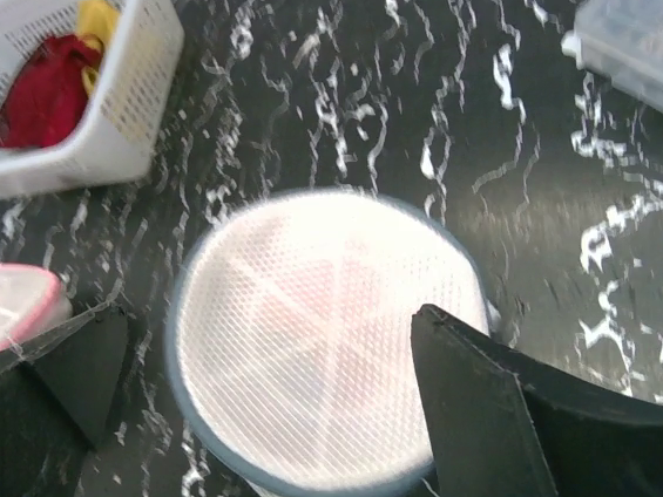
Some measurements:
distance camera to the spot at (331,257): 27.3 centimetres
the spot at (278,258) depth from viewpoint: 27.4 centimetres
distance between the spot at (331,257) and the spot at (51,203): 42.8 centimetres
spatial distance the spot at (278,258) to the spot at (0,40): 59.3 centimetres
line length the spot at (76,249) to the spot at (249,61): 26.1 centimetres
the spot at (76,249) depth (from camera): 50.8 centimetres
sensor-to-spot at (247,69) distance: 50.0 centimetres
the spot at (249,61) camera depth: 50.2 centimetres
